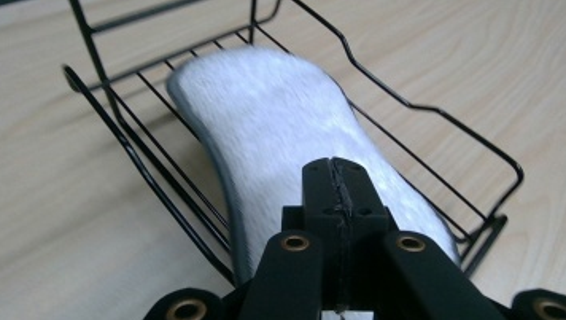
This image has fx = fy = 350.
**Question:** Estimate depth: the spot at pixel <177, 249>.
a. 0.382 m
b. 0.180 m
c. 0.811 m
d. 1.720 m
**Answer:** b

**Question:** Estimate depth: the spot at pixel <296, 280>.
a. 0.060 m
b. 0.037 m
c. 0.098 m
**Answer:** a

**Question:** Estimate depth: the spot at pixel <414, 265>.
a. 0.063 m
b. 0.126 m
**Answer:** a

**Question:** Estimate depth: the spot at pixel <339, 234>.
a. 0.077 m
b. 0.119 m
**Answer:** a

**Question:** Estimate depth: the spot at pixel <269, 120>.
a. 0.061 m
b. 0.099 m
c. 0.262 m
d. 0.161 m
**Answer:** d

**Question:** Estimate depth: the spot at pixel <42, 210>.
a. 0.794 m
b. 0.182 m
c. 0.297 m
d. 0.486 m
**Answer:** b

